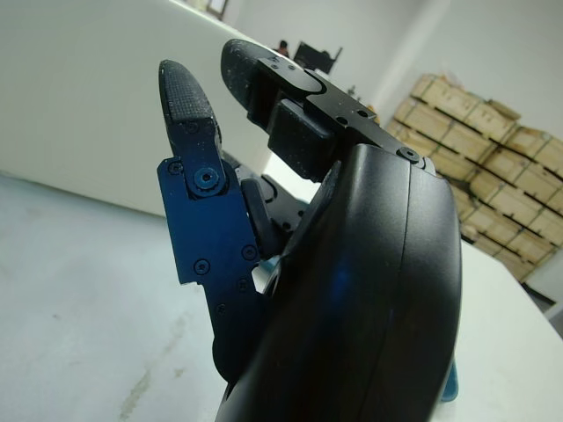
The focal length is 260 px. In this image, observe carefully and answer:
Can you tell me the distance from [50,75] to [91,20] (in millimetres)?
47

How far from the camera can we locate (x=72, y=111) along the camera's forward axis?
188mm

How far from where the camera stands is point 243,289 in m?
0.07

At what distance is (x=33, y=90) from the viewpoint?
0.17 m

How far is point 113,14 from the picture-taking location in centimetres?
16.0

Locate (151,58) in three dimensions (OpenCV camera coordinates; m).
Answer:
(-0.081, -0.100, 0.177)

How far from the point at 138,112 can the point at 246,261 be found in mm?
177

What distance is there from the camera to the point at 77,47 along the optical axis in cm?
16.7

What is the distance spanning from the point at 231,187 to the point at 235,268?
22 mm

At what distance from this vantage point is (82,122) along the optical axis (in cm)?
19.4

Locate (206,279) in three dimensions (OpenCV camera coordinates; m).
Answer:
(-0.018, 0.019, 0.070)

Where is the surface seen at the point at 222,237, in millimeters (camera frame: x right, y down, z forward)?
(-14, 9, 72)

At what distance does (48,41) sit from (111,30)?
0.04 meters

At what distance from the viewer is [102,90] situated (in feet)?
0.60

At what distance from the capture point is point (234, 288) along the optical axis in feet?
0.23

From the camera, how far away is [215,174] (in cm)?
7.2

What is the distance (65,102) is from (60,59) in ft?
0.09
